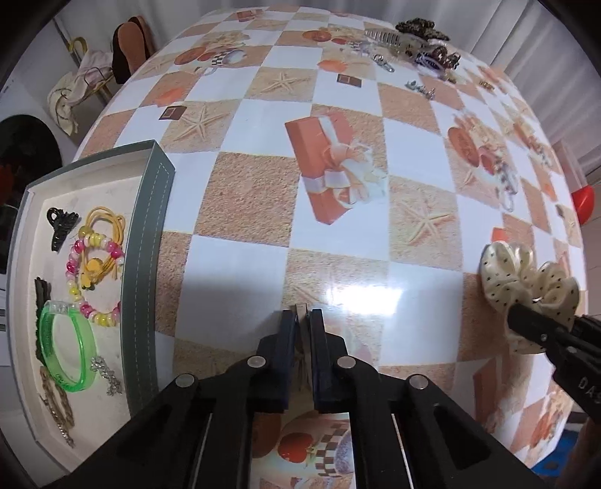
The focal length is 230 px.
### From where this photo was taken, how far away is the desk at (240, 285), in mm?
135mm

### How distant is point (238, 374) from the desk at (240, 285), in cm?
7.1cm

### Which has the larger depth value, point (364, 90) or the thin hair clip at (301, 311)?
Point (364, 90)

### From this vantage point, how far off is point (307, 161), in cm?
15.8cm

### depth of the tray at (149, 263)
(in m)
0.122m

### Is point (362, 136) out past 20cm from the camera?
No

